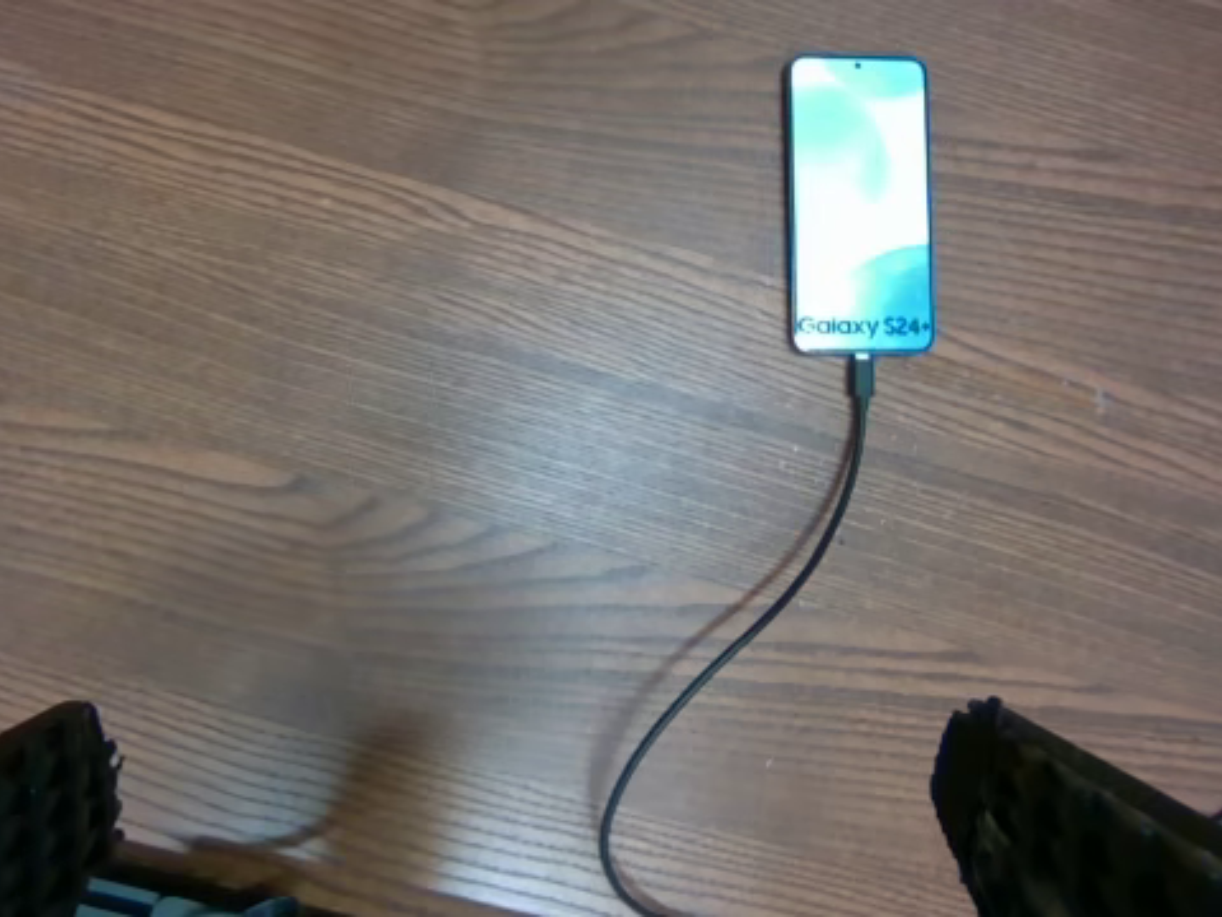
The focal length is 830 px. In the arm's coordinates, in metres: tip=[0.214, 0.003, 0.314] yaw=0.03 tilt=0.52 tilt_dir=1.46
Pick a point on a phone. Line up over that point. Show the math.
Phone: at (856, 98)
Where the gripper would land: (458, 564)
Error right in the picture ≈ 0.204 m
Error up in the picture ≈ 0.243 m
Picture right, in the arm's axes = (cos(yaw), sin(yaw)) = (cos(0.03), sin(0.03)) = (1.000, 0.030)
Picture up, in the arm's axes = (-sin(yaw), cos(yaw)) = (-0.030, 1.000)
Move = error right × picture right + error up × picture up = 0.204 × (1.000, 0.030) + 0.243 × (-0.030, 1.000) = (0.197, 0.249) m
Target = tip + move = (0.214, 0.003) + (0.197, 0.249) = (0.411, 0.252) m
Distance to move = √(0.197² + 0.249²) = 0.318 m
Lined up before moving (within 0.02 m)? 0.318 ≥ 0.02, so no
